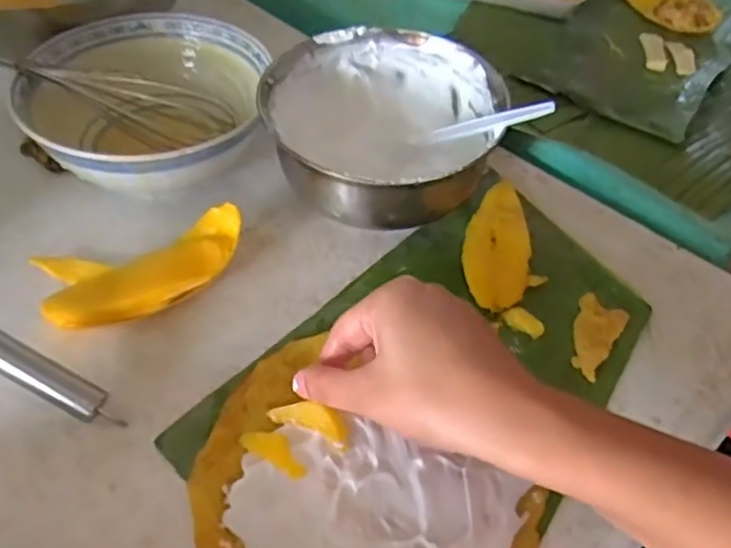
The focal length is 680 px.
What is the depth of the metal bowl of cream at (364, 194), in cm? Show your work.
Endpoints: (257, 105), (510, 105)
Real span ≈ 17.5 cm
Span in pixels = 510 − 257 = 253 px
Distance from the camera = focal length × real span / span in pixels = 680 × 17.5 / 253 = 47.0 cm
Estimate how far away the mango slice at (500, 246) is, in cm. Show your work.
Endpoints: (505, 180), (489, 310)
Real span ≈ 8.7 cm
Span in pixels = √((505 − 489)² + (310 − 180)²) = 131 px
Distance from the camera = focal length × real span / span in pixels = 680 × 8.7 / 131 = 45.2 cm
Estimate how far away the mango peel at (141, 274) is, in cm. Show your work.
Endpoints: (42, 303), (237, 246)
Real span ≈ 12.5 cm
Span in pixels = √((237 − 42)² + (303 − 246)²) = 203 px
Distance from the camera = focal length × real span / span in pixels = 680 × 12.5 / 203 = 41.9 cm
